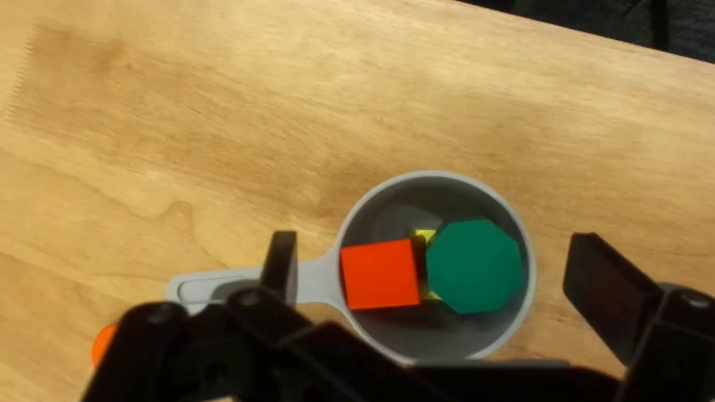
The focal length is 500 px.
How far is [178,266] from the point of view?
0.982ft

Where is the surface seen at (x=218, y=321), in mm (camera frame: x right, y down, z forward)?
(-31, 27, 113)

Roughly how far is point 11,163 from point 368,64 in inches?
9.33

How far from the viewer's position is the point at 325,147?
28.6 cm

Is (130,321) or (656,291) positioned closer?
(130,321)

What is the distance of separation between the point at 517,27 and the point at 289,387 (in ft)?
0.78

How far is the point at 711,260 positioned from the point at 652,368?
0.21 m

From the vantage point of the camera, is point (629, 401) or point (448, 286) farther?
point (448, 286)

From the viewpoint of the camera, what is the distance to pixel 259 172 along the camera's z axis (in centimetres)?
29.1

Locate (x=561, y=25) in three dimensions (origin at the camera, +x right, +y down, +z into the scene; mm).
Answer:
(396, -343, 994)

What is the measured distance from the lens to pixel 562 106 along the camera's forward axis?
267 mm

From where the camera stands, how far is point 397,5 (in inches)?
10.98

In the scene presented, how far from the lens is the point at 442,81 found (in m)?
0.28

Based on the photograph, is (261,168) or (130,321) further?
(261,168)

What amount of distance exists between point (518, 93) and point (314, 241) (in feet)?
0.45

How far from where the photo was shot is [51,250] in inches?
12.28

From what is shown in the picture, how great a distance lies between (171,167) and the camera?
0.30 metres

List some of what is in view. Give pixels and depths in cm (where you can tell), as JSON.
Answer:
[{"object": "yellow block", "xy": [423, 234]}, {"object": "red-orange block", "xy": [379, 275], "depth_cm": 21.7}, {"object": "green block", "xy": [474, 266], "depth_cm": 21.4}]
